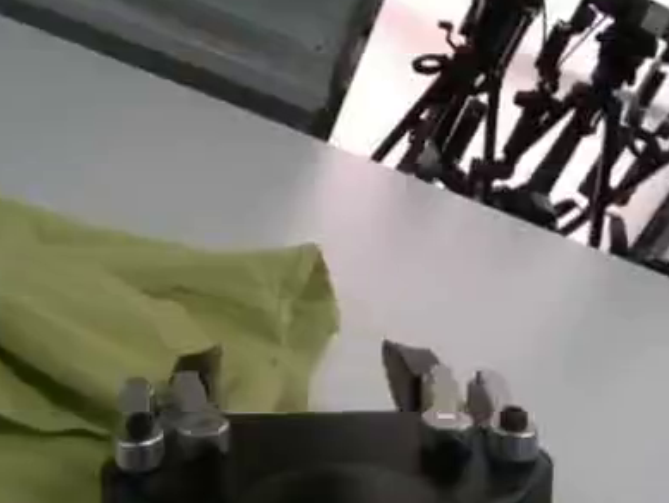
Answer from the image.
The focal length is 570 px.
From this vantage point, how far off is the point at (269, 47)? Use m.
1.171 m
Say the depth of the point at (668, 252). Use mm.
1267 mm
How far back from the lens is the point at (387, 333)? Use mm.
314 mm
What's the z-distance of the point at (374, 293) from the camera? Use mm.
346 mm
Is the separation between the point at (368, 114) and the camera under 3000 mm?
Yes
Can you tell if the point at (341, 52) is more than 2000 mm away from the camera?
No
